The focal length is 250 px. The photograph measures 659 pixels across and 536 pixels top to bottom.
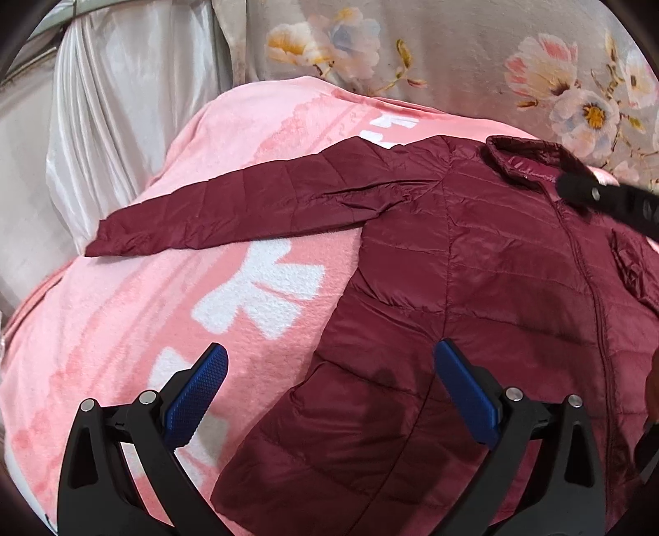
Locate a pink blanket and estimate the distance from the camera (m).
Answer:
[123, 330], 0.184 m

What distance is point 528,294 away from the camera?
164mm

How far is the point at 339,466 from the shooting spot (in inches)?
4.02

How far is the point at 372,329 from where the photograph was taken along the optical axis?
166mm

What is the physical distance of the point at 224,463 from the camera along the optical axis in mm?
116

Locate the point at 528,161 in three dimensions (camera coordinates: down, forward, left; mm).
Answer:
(-190, 315, -352)

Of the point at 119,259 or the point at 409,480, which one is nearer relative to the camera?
the point at 409,480

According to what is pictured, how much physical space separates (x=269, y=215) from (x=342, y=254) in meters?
0.097

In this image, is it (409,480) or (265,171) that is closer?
(409,480)

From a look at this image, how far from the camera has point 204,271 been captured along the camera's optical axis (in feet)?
0.751

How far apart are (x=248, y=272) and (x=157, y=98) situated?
462 mm

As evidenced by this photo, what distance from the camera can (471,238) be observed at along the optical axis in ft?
0.721

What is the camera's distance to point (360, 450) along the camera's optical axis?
109mm

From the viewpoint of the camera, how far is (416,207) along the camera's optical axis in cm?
25.5

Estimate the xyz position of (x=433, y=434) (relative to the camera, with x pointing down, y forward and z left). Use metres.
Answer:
(0.092, 0.110, -0.058)

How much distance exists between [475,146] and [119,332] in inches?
21.77

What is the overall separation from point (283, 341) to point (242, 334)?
34 millimetres

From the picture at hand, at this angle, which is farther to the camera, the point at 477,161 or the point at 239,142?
the point at 239,142
